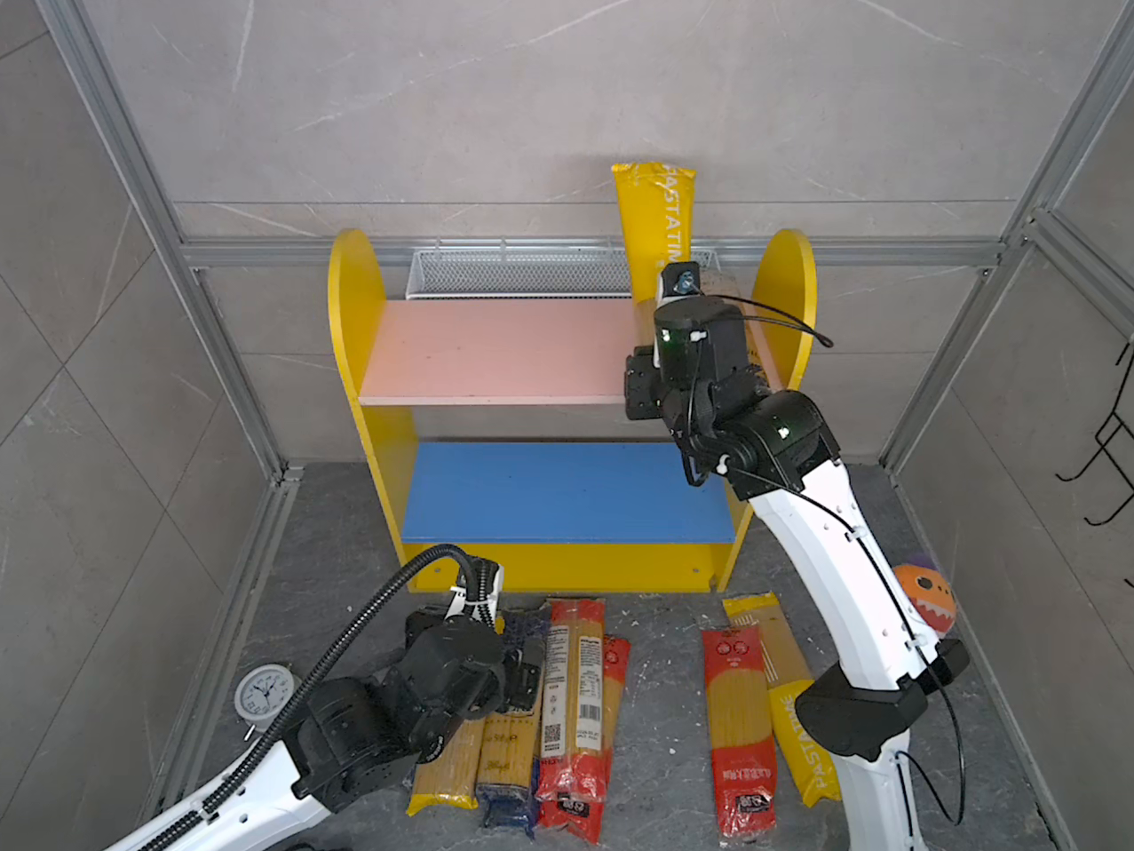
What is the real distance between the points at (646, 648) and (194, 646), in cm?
72.3
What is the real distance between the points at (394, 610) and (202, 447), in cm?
39.7
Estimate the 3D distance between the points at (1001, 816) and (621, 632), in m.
0.548
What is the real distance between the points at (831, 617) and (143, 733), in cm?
90.8
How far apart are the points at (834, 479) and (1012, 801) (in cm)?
65.6
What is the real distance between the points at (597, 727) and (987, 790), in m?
0.525
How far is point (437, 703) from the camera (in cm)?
50.3
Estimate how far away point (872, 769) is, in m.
0.566
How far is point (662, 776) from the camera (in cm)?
86.8
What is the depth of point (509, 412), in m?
1.165
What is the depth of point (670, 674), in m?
0.958
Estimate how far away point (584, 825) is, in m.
0.793
